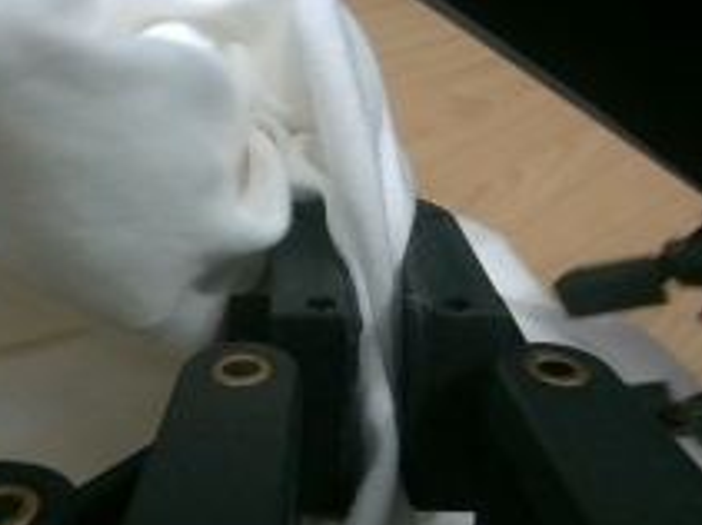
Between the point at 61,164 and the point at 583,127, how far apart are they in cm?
48.3

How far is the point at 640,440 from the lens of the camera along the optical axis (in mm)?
65

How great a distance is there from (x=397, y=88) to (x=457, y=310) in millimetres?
441

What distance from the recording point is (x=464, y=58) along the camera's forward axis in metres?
0.552

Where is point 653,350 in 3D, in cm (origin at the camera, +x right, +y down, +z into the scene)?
(14.6, 4.2, 36.6)

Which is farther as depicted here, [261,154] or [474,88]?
[474,88]

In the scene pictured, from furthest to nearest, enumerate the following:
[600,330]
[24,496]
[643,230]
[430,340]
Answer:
[643,230]
[600,330]
[430,340]
[24,496]

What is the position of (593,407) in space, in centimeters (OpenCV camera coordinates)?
(2.2, 1.3, 6.9)

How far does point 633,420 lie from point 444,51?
517 millimetres

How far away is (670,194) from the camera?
0.484 meters

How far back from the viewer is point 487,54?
562 millimetres

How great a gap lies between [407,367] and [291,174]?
3.3cm

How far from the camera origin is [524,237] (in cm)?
42.2

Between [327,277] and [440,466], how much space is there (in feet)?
0.083

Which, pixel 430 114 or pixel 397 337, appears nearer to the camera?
pixel 397 337

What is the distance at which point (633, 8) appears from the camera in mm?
1009

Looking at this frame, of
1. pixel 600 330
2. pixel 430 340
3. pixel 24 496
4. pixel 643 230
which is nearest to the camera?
pixel 24 496

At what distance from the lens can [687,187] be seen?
0.495m

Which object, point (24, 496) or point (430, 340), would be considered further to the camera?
point (430, 340)

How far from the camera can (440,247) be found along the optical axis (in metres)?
0.095

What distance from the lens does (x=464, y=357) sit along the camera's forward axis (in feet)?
0.265

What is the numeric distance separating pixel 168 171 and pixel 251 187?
0.013 metres

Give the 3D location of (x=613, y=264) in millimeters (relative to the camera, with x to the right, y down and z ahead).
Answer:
(105, 0, 302)
